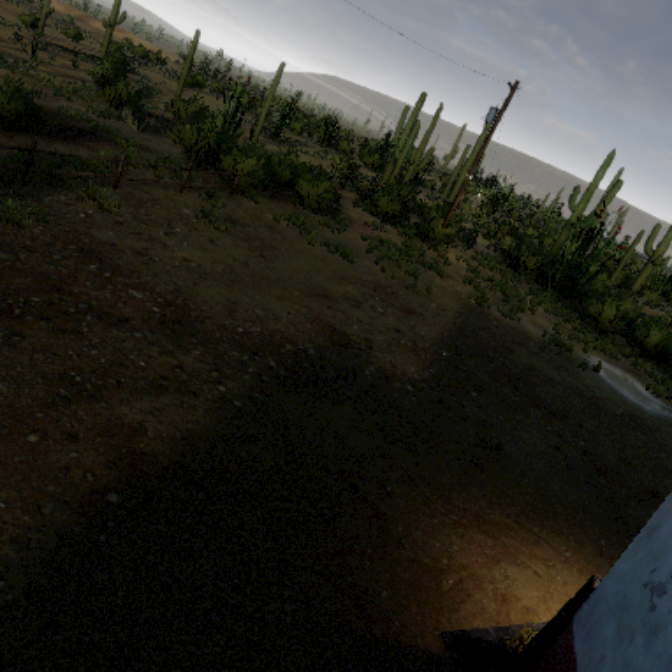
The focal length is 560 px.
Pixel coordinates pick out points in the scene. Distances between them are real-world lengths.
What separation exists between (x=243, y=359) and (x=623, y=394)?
13577 millimetres

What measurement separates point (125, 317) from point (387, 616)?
5454mm

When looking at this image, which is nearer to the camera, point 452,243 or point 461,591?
point 461,591

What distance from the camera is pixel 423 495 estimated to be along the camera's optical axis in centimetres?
737

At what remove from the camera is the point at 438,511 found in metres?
7.23

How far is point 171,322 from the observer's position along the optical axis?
872 cm

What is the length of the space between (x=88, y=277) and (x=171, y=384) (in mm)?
3205

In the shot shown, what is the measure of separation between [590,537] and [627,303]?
21750 mm

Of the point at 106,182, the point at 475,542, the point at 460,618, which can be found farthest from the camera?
the point at 106,182

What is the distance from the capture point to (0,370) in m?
5.99

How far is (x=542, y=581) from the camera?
22.5ft

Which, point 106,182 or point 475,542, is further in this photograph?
point 106,182

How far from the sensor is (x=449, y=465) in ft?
27.7

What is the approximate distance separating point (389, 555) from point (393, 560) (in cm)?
7

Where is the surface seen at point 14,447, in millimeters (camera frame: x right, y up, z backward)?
(-2940, -1002, -5166)

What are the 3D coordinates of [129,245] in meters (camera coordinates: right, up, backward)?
(-4.16, 1.85, -11.07)

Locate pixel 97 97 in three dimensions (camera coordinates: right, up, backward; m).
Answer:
(-12.61, 12.67, -28.41)

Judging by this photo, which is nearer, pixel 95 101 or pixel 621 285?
pixel 95 101

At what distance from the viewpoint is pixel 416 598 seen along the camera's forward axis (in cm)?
576

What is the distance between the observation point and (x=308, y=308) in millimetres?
12026

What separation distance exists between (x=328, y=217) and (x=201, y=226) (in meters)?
6.90

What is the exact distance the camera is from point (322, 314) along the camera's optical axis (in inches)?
478

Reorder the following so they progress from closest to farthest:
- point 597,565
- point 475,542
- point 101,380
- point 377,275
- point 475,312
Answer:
point 101,380 → point 475,542 → point 597,565 → point 377,275 → point 475,312
